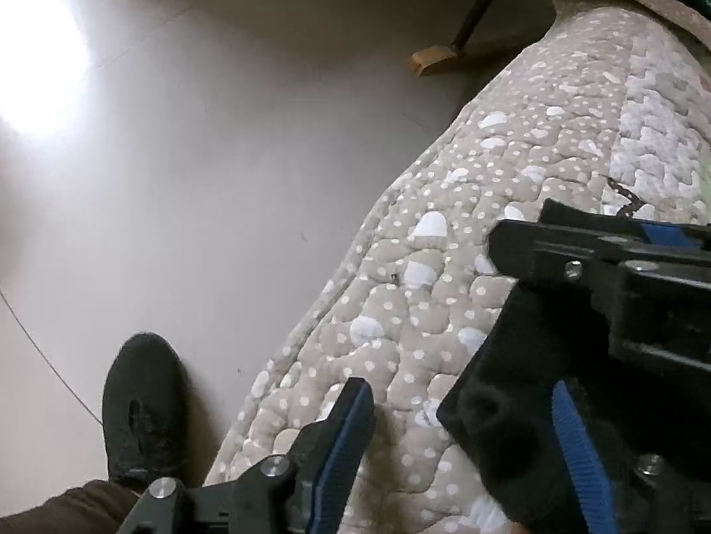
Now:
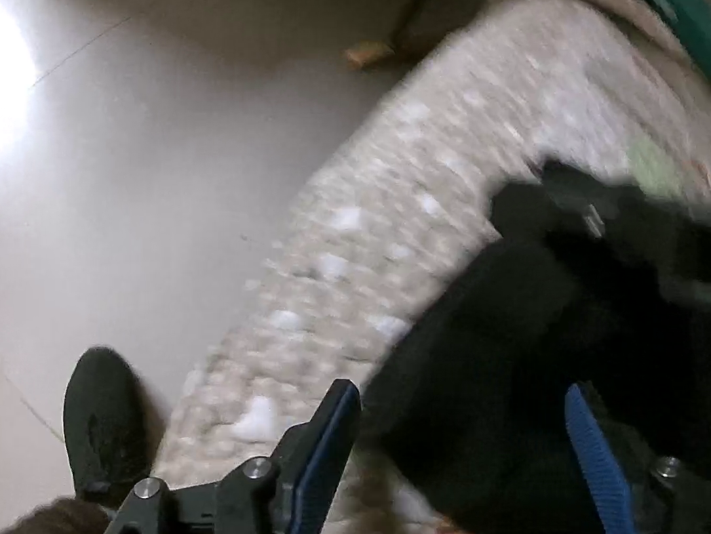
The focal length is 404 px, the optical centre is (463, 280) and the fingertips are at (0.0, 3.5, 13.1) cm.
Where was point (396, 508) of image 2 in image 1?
[469, 521]
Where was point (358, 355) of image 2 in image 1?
[440, 367]
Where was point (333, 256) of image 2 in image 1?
[415, 263]
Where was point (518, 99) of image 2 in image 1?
[595, 113]
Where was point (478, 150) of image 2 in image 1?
[558, 163]
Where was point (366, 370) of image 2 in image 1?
[447, 382]
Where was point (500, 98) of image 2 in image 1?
[578, 111]
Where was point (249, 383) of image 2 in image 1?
[326, 389]
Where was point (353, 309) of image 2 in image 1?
[435, 318]
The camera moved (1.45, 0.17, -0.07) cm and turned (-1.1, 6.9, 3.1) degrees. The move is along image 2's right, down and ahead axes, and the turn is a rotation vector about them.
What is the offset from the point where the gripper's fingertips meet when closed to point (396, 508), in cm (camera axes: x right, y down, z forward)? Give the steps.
Same point in image 1: (469, 521)
Lens distortion: too large to triangulate
Depth ≈ 11.5 cm
Right of the camera ≈ -2.2 cm
Down from the camera ≈ 7.4 cm
Offset = (right, down, depth) − fingertips = (-2.2, 7.4, 11.5) − (0.0, 3.5, 13.1) = (-2.2, 3.9, -1.6) cm
Between the fingers? no
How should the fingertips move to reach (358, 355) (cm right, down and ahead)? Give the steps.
Same point in image 1: (440, 367)
Lens distortion: too large to triangulate
Depth ≈ 13.8 cm
Right of the camera ≈ -3.7 cm
Down from the camera ≈ 2.7 cm
Offset = (right, down, depth) − fingertips = (-3.7, 2.7, 13.8) − (0.0, 3.5, 13.1) = (-3.7, -0.8, 0.7) cm
Between the fingers? maybe
